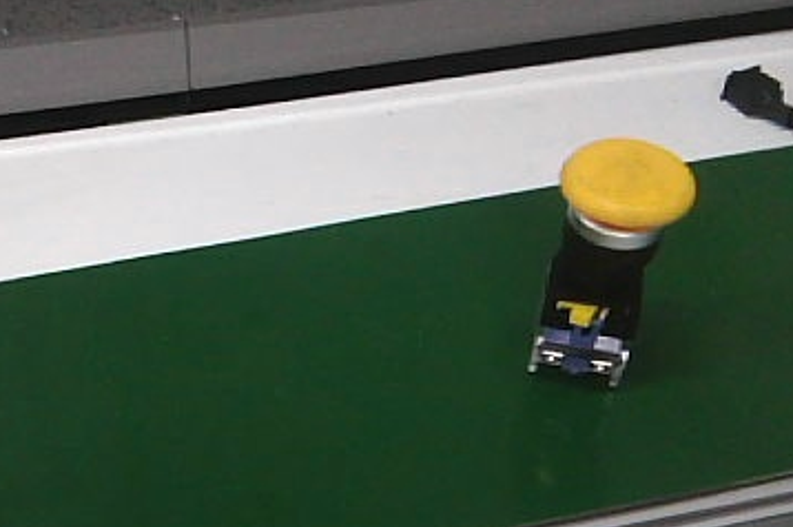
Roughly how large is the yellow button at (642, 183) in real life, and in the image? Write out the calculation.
Actual size ≈ 3.6 cm
Edge pixels: (561, 183), (694, 183)
Apparent size = 694 - 561 = 133 px
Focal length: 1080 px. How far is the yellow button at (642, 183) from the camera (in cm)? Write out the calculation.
Depth = focal length * actual size / apparent size = 1080 * 3.6 / 133 = 29.2 cm
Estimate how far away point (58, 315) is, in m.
0.395
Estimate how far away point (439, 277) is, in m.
0.399
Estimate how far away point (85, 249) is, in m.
0.519
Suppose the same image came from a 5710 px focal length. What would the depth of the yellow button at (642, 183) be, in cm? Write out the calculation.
Depth = focal length * actual size / apparent size = 5710 * 3.6 / 133 = 154.6 cm
